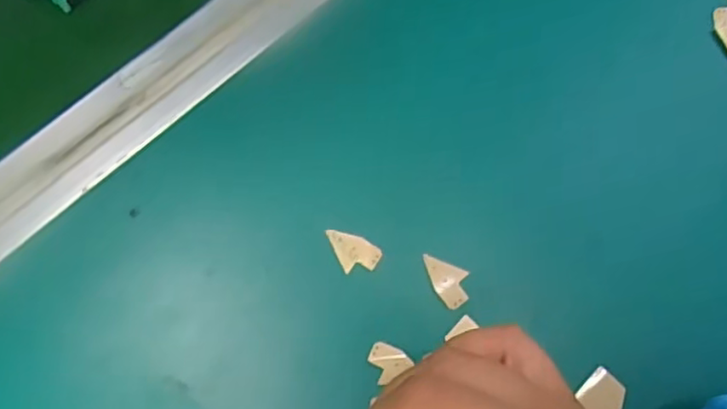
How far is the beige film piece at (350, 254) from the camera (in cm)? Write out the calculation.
Opposite edges: (327, 238), (382, 252)
Actual span ≈ 2.5 cm
Span in the image = sqrt((382 - 327)^2 + (252 - 238)^2) = 57 px
Focal length ≈ 670 px
Depth = focal length * actual span / span in the image = 670 * 2.5 / 57 = 29.4 cm
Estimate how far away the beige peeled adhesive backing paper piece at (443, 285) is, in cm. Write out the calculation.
Opposite edges: (431, 256), (452, 309)
Actual span ≈ 2.5 cm
Span in the image = sqrt((452 - 431)^2 + (309 - 256)^2) = 57 px
Depth = focal length * actual span / span in the image = 670 * 2.5 / 57 = 29.4 cm
